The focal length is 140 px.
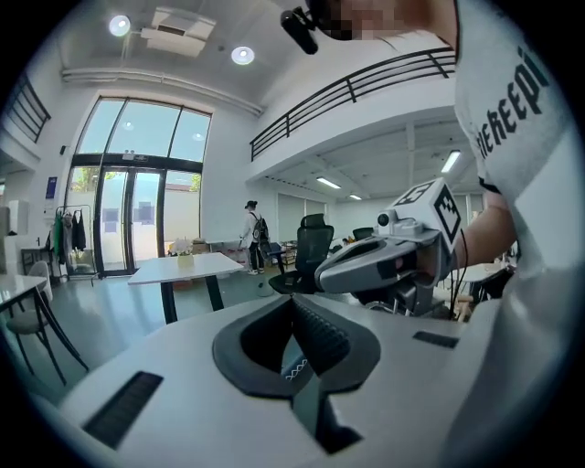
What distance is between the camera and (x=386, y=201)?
4944mm

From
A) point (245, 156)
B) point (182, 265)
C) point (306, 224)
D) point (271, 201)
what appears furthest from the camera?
point (271, 201)

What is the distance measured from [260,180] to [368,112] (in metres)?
3.529

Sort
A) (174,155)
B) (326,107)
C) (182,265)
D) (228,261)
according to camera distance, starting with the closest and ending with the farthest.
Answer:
(182,265), (228,261), (326,107), (174,155)

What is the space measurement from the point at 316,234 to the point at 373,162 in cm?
298.1

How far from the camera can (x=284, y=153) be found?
281.1cm

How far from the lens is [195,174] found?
313.6 cm

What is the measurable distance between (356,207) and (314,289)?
17.893 ft

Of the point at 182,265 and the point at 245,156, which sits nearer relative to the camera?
the point at 182,265

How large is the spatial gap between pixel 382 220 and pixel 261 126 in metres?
4.861

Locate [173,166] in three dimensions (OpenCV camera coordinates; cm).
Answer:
(-297.7, -161.9, 266.6)

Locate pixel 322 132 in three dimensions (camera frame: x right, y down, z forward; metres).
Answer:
(0.553, -1.740, 2.091)

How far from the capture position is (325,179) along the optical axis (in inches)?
145.84

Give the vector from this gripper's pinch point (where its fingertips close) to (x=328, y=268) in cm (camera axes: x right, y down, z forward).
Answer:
(2.7, -1.9, 1.1)

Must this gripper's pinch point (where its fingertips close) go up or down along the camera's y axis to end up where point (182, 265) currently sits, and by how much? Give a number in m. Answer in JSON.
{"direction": "down", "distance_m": 0.205}

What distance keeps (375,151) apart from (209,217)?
4290 millimetres

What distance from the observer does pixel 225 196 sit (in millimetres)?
3498

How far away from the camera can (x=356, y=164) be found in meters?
3.346

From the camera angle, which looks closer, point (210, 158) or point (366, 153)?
point (366, 153)

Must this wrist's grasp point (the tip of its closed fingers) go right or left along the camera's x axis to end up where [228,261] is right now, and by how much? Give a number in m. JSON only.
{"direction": "left", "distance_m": 0.518}

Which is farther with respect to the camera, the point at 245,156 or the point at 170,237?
the point at 245,156

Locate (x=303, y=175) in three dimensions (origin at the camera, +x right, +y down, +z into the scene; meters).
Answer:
(0.423, -1.795, 4.243)

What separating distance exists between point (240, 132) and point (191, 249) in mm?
4306

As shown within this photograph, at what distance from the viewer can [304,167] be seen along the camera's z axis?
368.2 centimetres

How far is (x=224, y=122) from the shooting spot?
324.7 cm

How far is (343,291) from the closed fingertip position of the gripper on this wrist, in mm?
39

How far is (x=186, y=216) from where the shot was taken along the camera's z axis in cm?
305.6
